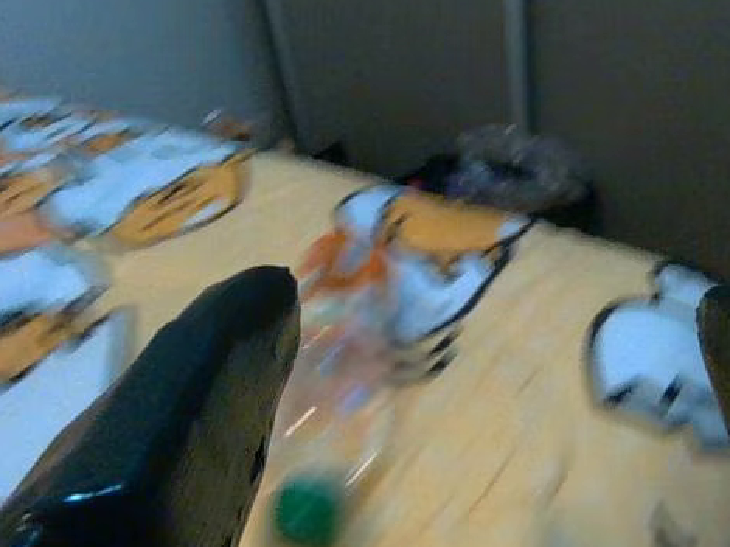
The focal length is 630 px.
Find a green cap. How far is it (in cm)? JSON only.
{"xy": [309, 512], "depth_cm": 22.9}
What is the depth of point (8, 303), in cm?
35.5
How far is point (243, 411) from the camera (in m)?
0.077
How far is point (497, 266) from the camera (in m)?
0.378
